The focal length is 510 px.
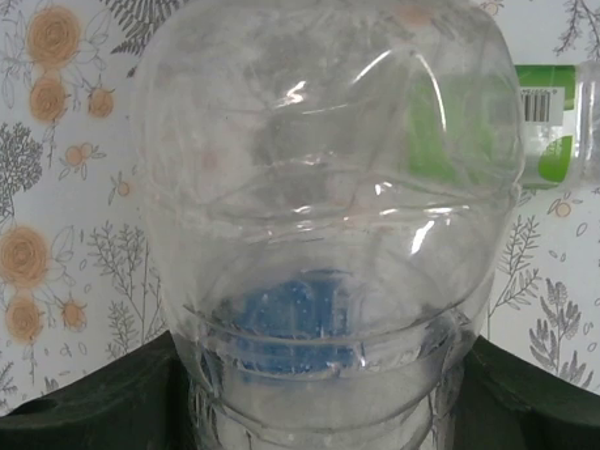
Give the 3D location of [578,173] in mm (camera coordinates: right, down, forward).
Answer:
(127, -24, 228)

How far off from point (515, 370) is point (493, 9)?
0.253m

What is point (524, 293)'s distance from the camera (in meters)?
0.277

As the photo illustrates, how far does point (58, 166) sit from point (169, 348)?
0.898 ft

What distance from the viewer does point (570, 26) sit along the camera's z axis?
10.83 inches

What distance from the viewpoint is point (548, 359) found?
0.273 meters

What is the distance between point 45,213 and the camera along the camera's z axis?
1.138 feet

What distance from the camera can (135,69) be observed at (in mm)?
333

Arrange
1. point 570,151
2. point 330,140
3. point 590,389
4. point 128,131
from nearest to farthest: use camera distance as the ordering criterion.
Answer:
point 570,151
point 590,389
point 128,131
point 330,140

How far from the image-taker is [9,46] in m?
0.356

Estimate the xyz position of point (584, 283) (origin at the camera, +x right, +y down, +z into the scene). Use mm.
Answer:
(155, 32, 270)

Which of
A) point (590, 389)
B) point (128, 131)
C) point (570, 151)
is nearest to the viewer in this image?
point (570, 151)

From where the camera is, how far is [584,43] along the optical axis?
27.3 cm

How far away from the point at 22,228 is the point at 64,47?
123 mm

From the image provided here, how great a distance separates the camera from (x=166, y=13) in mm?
330

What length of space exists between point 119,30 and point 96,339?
20.0cm

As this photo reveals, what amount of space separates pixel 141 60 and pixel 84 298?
0.158 m

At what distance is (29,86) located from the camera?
13.84 inches

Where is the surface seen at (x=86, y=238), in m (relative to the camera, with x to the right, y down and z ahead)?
(-0.139, 0.009, 0.339)

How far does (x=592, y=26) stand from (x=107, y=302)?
330 mm

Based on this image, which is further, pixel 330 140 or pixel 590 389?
pixel 330 140

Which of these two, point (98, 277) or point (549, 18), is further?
point (98, 277)

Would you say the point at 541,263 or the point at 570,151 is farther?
the point at 541,263
